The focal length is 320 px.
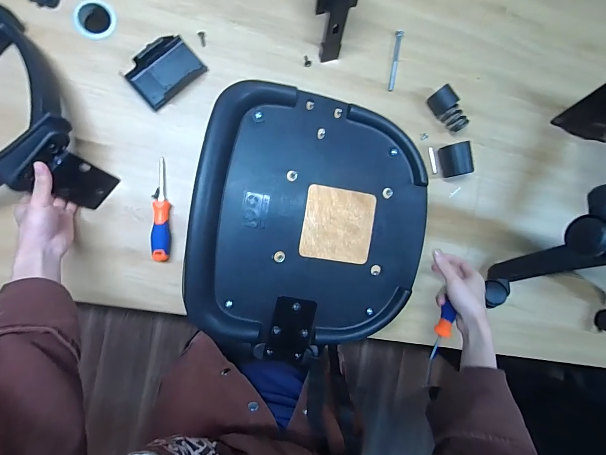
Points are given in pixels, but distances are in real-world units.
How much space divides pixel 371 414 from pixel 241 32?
157.5 centimetres

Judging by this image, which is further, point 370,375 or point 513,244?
point 370,375

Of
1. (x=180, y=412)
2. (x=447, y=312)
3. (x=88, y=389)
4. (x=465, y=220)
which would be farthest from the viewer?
(x=88, y=389)

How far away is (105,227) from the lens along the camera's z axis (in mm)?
576

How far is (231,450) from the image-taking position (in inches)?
11.96

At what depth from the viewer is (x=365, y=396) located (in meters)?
1.491

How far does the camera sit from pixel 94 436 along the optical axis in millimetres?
1296

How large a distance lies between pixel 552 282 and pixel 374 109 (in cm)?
57.0

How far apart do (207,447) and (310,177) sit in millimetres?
402

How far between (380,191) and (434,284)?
0.226 m

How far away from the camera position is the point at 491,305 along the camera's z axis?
0.651m

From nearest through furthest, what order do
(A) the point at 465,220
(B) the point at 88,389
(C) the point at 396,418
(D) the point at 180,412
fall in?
(D) the point at 180,412 → (A) the point at 465,220 → (B) the point at 88,389 → (C) the point at 396,418

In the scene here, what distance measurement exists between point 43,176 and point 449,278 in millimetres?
627

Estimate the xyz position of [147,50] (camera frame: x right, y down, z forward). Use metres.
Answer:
(-0.274, -0.312, 0.557)

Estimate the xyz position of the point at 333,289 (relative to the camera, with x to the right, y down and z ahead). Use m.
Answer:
(0.056, 0.111, 0.568)

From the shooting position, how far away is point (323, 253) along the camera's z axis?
555 millimetres

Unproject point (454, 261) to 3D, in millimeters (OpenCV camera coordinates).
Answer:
(275, 61, 573)

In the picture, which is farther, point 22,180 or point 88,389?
point 88,389

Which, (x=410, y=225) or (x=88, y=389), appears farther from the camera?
(x=88, y=389)

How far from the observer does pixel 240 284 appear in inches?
21.13

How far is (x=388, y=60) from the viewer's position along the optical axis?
0.658 meters

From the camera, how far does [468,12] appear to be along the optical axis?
0.662 metres

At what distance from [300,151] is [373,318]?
0.325 m
